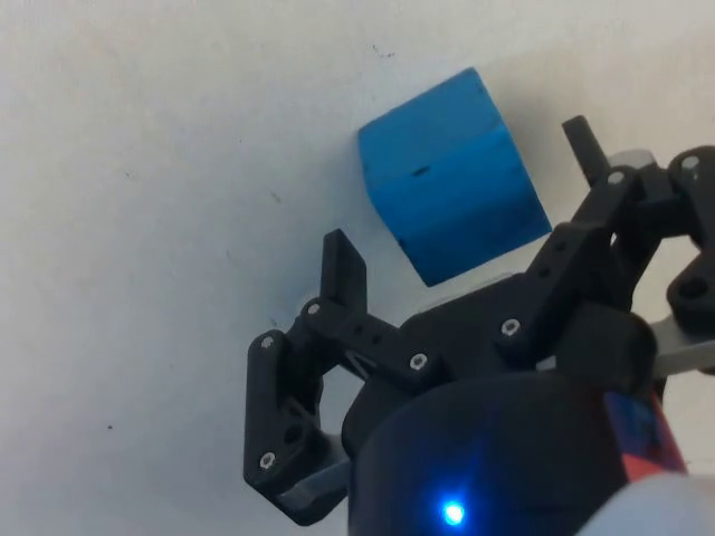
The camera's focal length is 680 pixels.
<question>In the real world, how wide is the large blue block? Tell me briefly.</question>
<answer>A gripper closing on the large blue block needs an opening of about 4.9 centimeters.</answer>
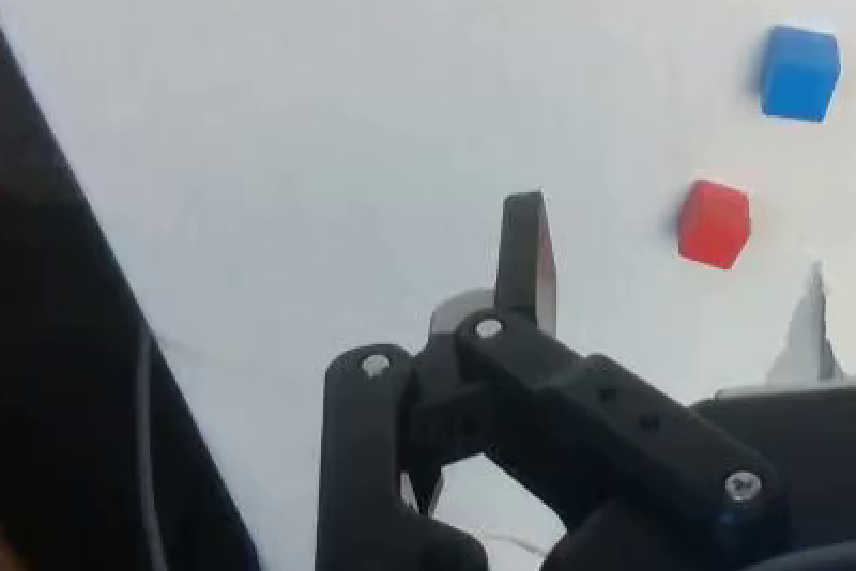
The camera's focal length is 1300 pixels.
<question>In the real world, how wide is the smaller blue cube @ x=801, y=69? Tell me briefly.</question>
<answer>A gripper closing on the smaller blue cube @ x=801, y=69 needs an opening of about 3.6 centimeters.</answer>
